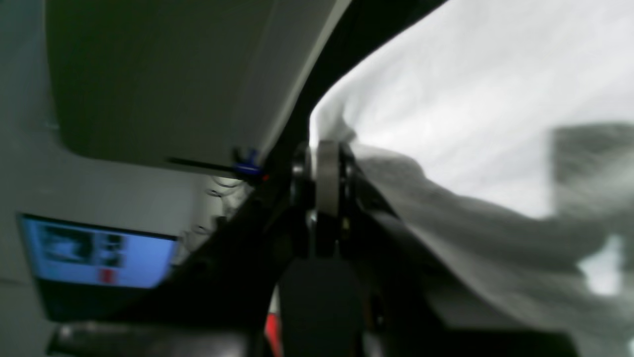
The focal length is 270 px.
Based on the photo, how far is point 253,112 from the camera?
0.60 m

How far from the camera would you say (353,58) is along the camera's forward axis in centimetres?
39.5

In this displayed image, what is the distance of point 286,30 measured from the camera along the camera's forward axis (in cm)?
52.0

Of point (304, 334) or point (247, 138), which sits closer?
point (304, 334)

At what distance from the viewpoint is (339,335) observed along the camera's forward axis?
1.074 feet

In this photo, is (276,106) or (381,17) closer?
(381,17)

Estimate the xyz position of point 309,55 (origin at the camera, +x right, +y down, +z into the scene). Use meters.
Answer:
(-0.026, -0.257, 0.549)

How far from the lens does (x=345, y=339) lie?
1.027ft

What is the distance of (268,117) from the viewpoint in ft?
2.06

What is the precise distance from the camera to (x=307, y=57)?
1.814 feet

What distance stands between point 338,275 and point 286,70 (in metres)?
0.43

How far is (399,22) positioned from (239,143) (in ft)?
1.46

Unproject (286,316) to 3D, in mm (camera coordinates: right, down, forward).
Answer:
(-59, 224, 446)

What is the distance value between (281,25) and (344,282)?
1.545 ft

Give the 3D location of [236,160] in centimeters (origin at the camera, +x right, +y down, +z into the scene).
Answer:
(-20.9, -4.9, 65.3)

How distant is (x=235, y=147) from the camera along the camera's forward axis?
64.1cm

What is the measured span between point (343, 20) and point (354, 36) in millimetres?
67

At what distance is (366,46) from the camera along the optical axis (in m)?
0.37

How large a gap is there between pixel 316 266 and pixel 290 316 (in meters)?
0.11

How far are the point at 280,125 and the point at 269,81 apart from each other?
0.324 ft
